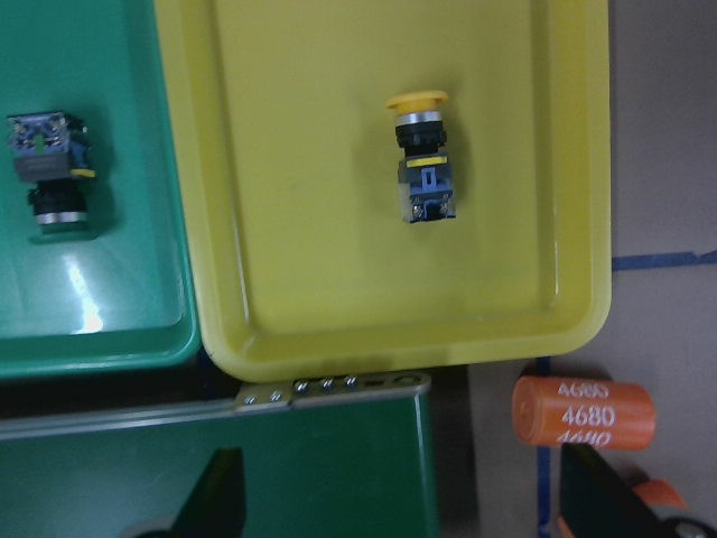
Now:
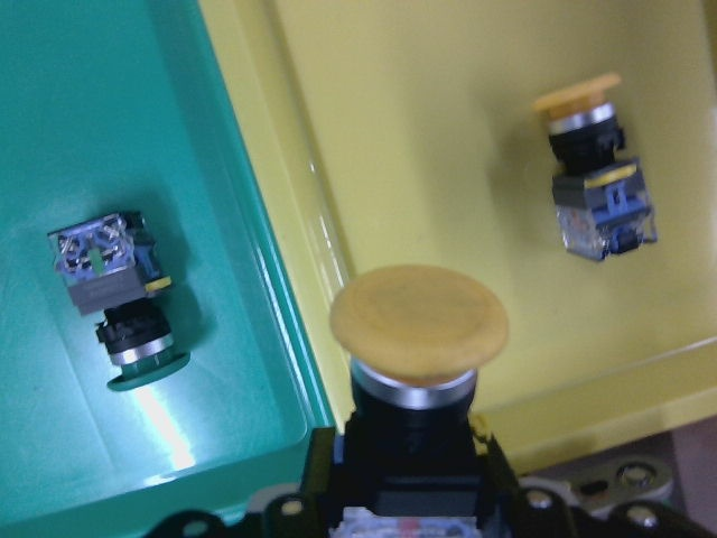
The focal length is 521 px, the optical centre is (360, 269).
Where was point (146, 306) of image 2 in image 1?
[70, 189]
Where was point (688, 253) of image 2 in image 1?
[496, 243]
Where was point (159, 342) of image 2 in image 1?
[75, 214]
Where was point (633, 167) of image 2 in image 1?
[443, 158]
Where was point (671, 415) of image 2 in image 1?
[454, 354]
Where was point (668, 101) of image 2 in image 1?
[497, 124]
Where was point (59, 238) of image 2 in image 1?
[15, 122]
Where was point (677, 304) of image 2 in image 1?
[483, 281]
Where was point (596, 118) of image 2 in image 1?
[426, 118]
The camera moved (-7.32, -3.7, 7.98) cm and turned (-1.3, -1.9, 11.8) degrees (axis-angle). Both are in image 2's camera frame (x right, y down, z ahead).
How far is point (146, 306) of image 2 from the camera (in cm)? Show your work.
Same point in image 1: (70, 189)
Lens distortion: small
With the camera's turn undone = (70, 189) rotated by (1.3, 1.9, -11.8) degrees = (80, 237)
Shift in y = 237 - 306 = -69 px
Pixels from centre = 237 - 269 = -32 px
Depth = (focal length * move down - pixels from centre * move ahead) / shift = (521 * (-3.7) - (-32) * 7.98) / (-69) = (-1927.7 - (-255.36)) / (-69) = -1672.34 / (-69) = 24.2 cm
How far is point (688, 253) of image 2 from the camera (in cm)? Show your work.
Same point in image 1: (496, 243)
Lens distortion: small
With the camera's turn undone = (496, 243) rotated by (1.3, 1.9, -11.8) degrees = (505, 202)
Shift in x = 505 - 688 = -183 px
Pixels from centre = 505 - 360 = 145 px
Depth = (focal length * move right - pixels from centre * move ahead) / shift = (521 * (-7.32) - 145 * 7.98) / (-183) = (-3813.72 - 1157.1) / (-183) = -4970.82 / (-183) = 27.2 cm
